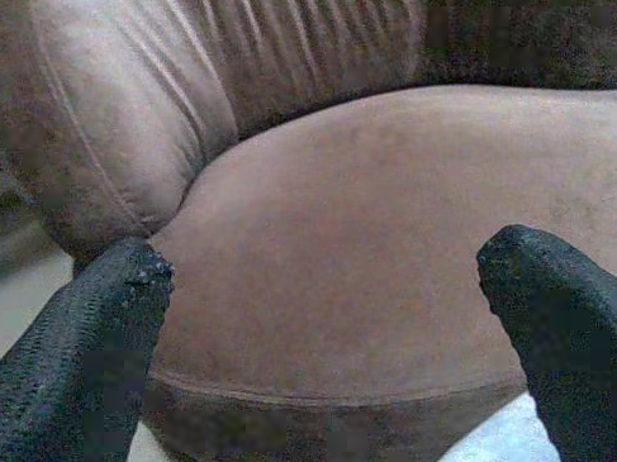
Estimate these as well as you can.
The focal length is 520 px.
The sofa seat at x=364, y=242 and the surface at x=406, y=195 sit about seven centimetres from each other.
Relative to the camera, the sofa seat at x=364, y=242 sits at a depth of forty-seven centimetres.
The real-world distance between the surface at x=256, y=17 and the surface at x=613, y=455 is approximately seventy-four centimetres.
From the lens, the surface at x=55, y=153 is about forty-seven centimetres away.
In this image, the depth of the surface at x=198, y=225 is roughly fifty-six centimetres.
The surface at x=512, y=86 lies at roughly seventy-nine centimetres from the camera.
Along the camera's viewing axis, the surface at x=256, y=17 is seventy-two centimetres out.
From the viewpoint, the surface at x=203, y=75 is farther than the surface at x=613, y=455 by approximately sixty-two centimetres.
